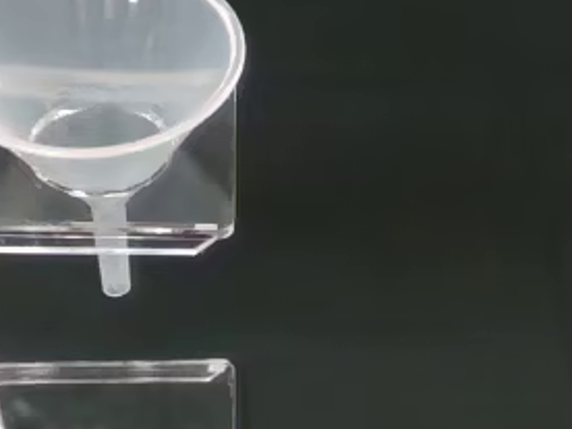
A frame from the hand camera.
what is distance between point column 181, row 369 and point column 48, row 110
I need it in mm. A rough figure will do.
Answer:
approx 195 millimeters
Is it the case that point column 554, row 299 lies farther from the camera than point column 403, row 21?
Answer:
Nope
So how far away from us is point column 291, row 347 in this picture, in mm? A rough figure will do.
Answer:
Depth: 570 millimeters.
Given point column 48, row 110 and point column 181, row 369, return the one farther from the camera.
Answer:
I'd go with point column 181, row 369.
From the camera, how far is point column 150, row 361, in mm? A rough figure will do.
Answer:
Around 562 millimeters.
